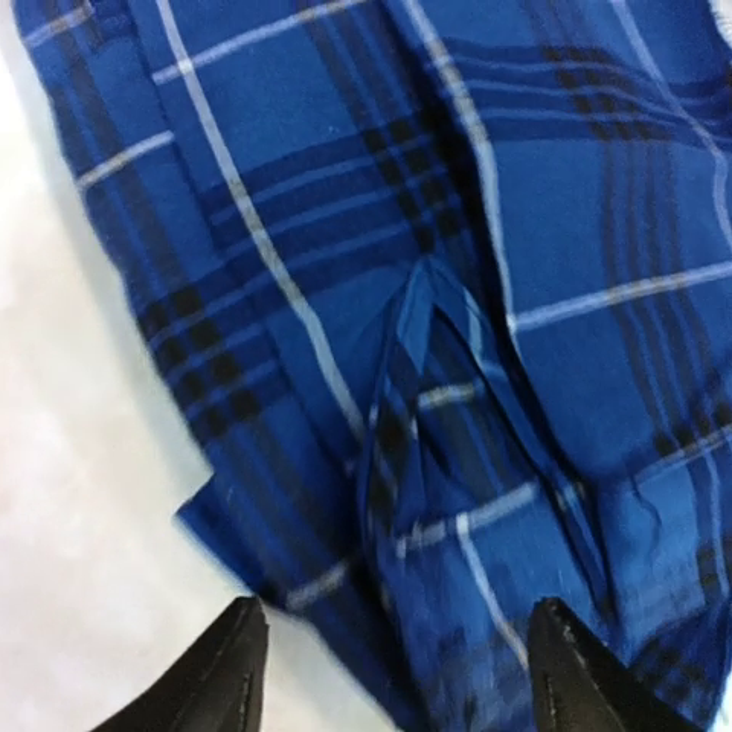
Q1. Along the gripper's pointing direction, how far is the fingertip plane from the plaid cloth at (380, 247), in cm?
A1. The plaid cloth at (380, 247) is 7 centimeters ahead.

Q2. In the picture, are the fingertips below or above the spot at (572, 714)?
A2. In the picture, the fingertips are above the spot at (572, 714).

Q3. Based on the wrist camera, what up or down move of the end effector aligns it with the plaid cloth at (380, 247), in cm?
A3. 6 centimeters up relative to the gripper axis.

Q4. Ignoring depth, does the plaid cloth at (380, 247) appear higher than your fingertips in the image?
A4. Yes.

